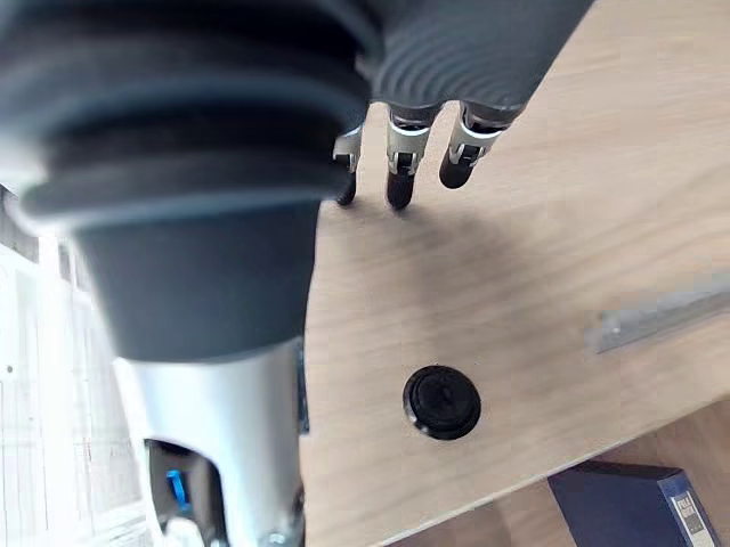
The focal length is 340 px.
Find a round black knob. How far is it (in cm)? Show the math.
Location: (443, 401)
Opposite edges: (441, 366), (441, 440)
Apparent size = 440 − 366 = 74 px
Real size ≈ 3.2 cm
Depth = focal length × real size ÷ apparent size = 340 × 3.2 ÷ 74 = 14.7 cm
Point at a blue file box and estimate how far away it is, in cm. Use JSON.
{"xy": [633, 501], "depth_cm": 40.7}
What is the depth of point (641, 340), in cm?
18.8
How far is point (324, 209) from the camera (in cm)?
18.9
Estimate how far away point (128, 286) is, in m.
0.050
